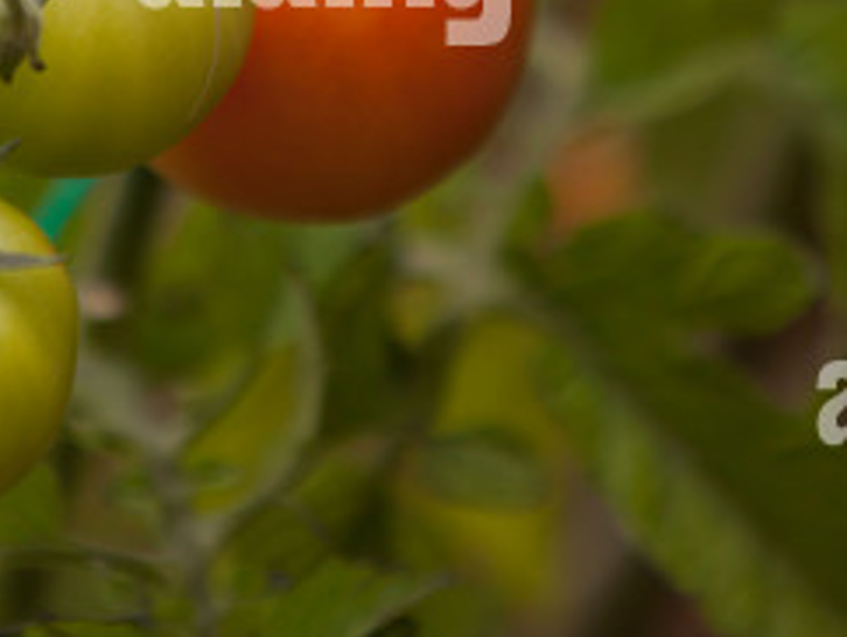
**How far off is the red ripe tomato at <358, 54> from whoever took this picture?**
Approx. 50.4 centimeters

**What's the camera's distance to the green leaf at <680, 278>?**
Approx. 59.8 centimeters

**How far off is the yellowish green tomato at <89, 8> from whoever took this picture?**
Approx. 44.4 centimeters

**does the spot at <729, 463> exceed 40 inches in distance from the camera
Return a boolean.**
False

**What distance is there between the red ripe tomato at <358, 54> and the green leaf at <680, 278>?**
Approx. 11.8 centimeters

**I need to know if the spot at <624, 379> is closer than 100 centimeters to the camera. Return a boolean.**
True

